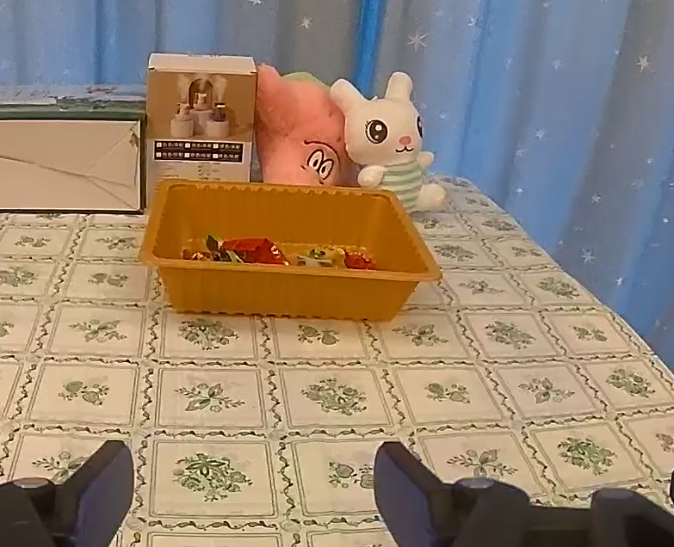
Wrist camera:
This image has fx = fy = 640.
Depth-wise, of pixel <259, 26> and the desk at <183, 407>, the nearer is the desk at <183, 407>.
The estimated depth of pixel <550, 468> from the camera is 48cm.
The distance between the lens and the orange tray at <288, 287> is 58cm.
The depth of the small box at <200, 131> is 77cm.
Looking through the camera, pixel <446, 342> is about 62cm away.
